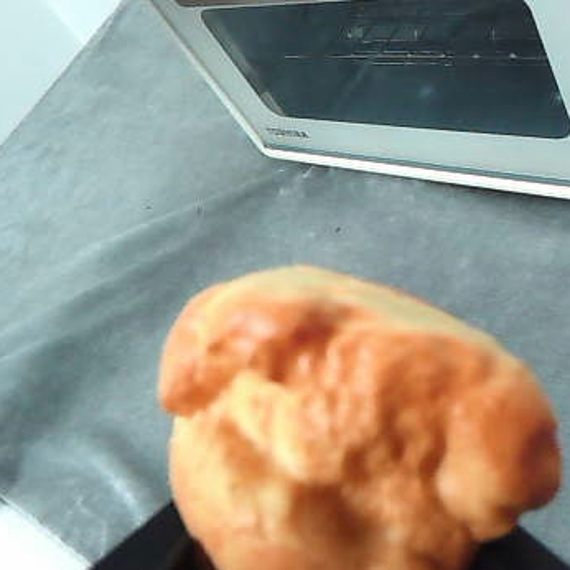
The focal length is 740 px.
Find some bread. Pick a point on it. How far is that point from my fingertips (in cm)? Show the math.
Where the fingertips would meet: pixel (330, 492), depth: about 12.3 cm
Bread: pixel (353, 471), depth: about 8.1 cm
Ahead = object depth - fingertip depth = 8.1 - 12.3 = -4.2 cm
Right of the fingertips: about 0.2 cm
Down from the fingertips: about -1.2 cm
Straight-line distance = sqrt(ahead^2 + right^2 + down^2) = sqrt((-4.2)^2 + 0.2^2 + (-1.2)^2) = 4.4 cm
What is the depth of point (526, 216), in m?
0.438
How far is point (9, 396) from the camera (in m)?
0.587
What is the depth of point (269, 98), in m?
0.507
